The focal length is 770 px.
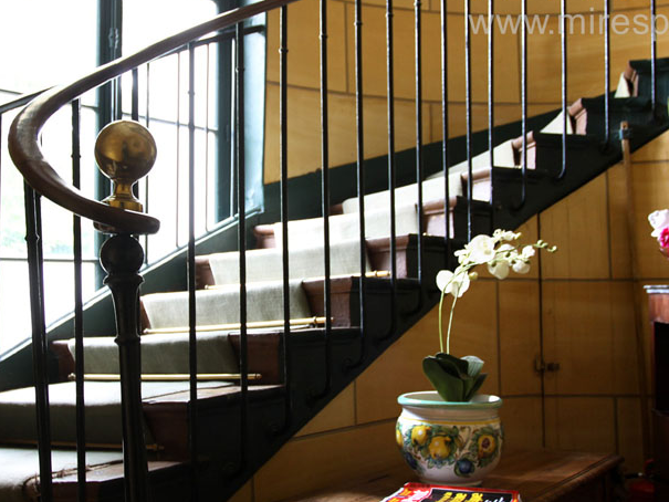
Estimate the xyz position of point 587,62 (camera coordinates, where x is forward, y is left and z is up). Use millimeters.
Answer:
(4215, -1360, 1018)

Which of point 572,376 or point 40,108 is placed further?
point 572,376

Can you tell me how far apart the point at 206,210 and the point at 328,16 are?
1157mm

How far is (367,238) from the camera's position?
8.97ft

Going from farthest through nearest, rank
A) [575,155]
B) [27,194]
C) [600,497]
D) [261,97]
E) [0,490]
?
[261,97], [575,155], [600,497], [0,490], [27,194]

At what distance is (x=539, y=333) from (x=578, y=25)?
6.64 ft

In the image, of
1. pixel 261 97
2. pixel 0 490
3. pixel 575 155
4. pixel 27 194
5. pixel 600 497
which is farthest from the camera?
pixel 261 97

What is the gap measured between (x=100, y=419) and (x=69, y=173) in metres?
1.56

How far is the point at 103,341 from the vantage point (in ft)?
8.40

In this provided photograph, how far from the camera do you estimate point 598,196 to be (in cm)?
301

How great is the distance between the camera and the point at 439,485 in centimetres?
190

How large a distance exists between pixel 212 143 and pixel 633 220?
198 centimetres

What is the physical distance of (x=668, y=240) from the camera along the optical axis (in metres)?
2.39

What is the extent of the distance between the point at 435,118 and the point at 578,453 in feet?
7.17

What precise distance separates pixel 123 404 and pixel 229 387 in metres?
0.84

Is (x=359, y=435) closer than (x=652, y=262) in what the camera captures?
Yes

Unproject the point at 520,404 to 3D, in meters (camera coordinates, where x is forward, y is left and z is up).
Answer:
(2.98, -0.70, -0.58)

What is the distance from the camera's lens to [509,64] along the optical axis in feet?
13.7

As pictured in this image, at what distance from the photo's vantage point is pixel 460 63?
164 inches

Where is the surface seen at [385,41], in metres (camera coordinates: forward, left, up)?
(4.08, -0.27, 1.11)

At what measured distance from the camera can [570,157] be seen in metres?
2.94

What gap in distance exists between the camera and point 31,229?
1.32 meters

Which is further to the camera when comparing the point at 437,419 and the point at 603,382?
the point at 603,382
